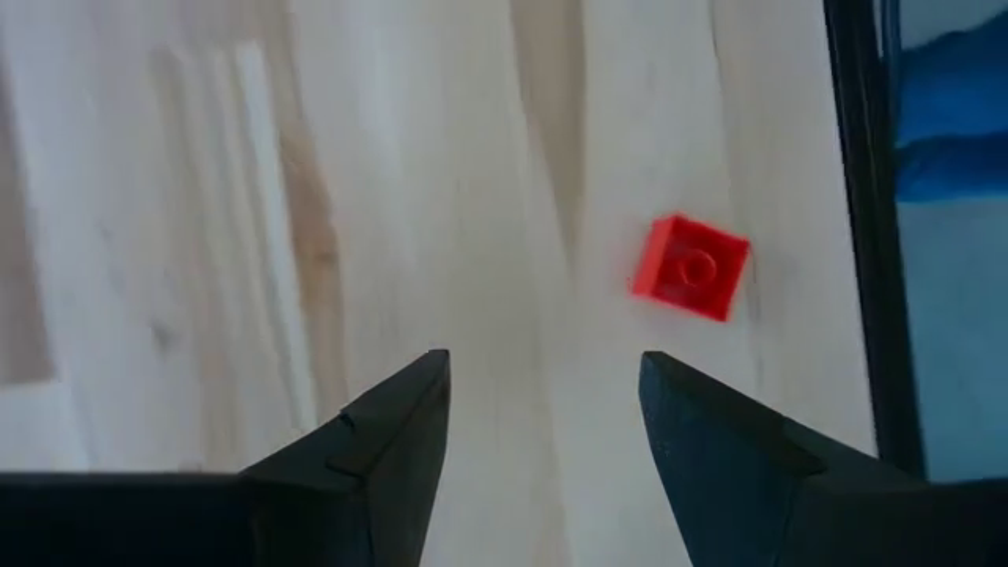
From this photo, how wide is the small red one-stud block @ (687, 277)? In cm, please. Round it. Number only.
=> 4
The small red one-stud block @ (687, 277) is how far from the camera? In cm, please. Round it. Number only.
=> 18
